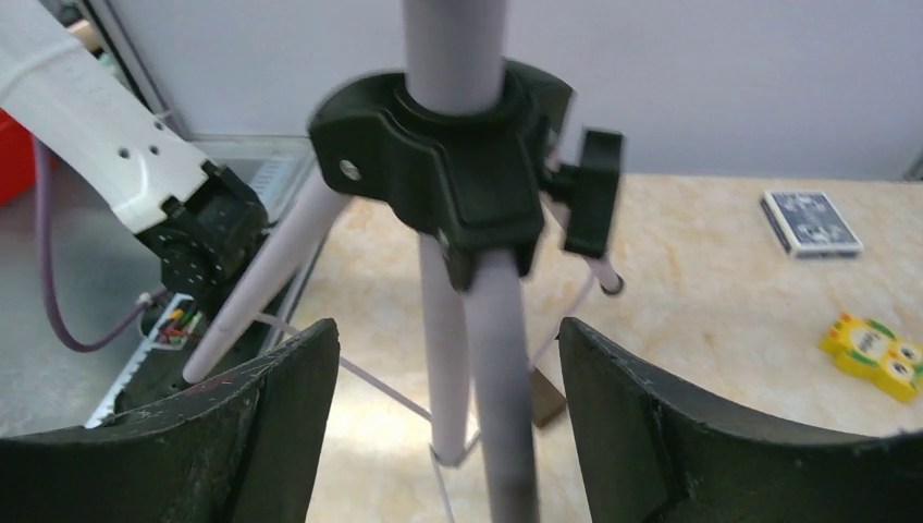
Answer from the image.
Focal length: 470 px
**Question:** How far must you still advance to be level with the silver tripod leg at 446,365 (inches)? Leave out the unit.
**Answer:** 0.3

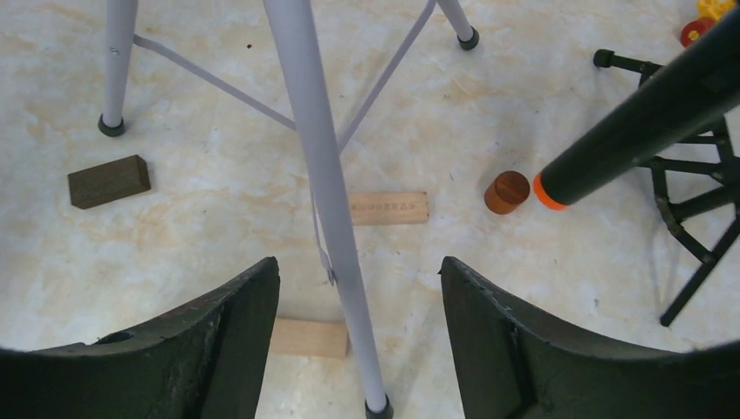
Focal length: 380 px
**Question:** How far must you still advance to be level with the dark block at 116,179 (inches)? Leave out the unit.
**Answer:** 5.8

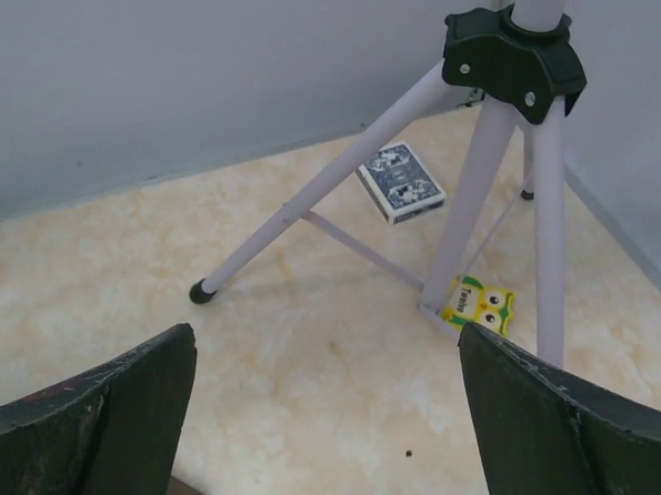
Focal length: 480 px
**Question:** How far must you still advance to be level with the tripod leg at 429,89 (inches)? Leave out the unit.
**Answer:** 5.2

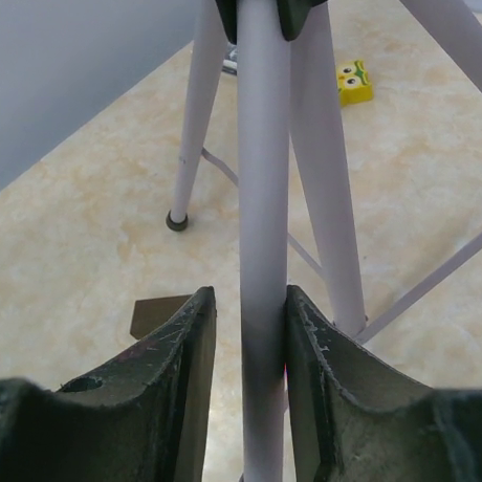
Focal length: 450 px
**Question:** How far must you still advance to be level with the silver tripod leg at 318,133 (inches)? Leave out the unit.
**Answer:** 1.9

